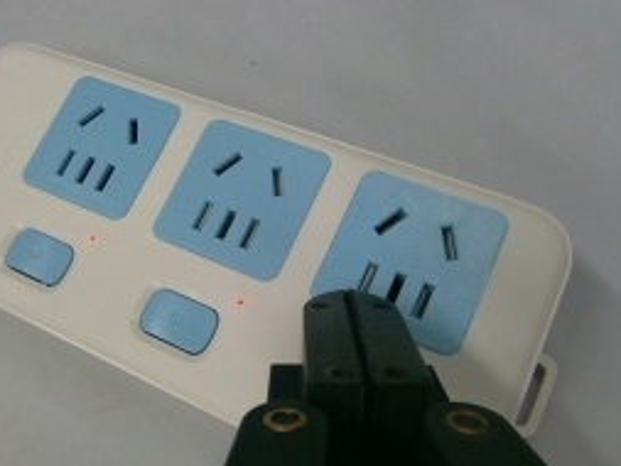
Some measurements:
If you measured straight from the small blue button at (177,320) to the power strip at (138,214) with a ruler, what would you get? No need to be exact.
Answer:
around 3 centimetres
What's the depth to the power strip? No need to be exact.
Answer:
around 13 centimetres
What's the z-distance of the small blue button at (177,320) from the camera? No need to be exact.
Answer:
around 12 centimetres
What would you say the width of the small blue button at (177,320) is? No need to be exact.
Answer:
around 1 centimetre
